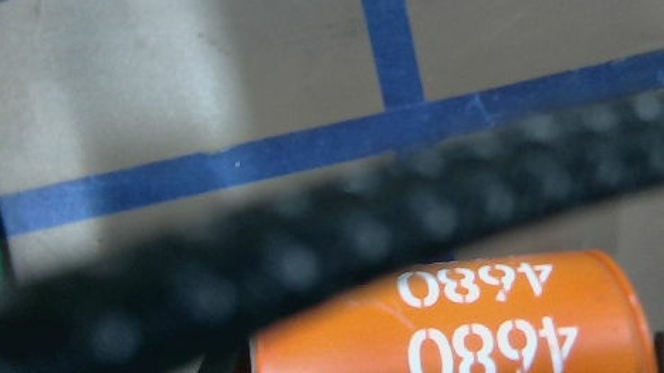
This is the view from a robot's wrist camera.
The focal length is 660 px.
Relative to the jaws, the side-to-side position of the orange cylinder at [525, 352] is 0.5 inches to the right.
